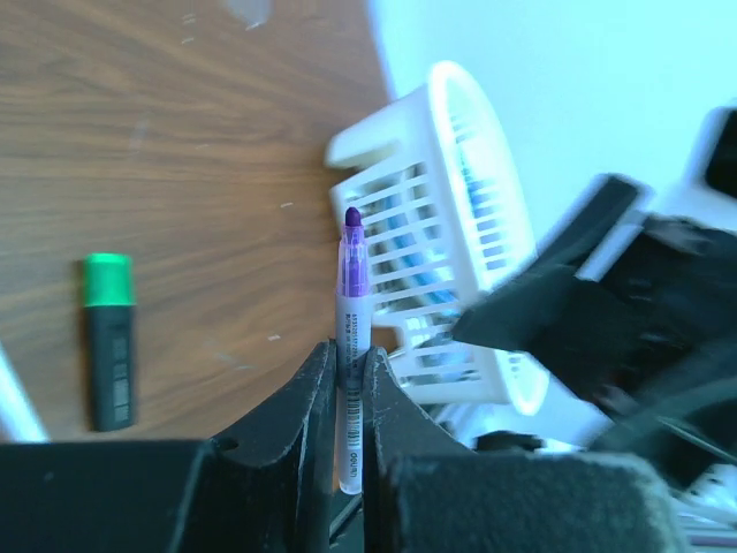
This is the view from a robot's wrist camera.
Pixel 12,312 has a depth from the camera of 24 cm.
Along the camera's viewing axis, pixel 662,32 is 64 cm out.
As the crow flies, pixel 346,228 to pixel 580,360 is 15 cm.
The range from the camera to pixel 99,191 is 29 cm.
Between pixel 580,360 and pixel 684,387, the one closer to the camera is pixel 684,387.
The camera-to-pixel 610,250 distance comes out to 23 cm.
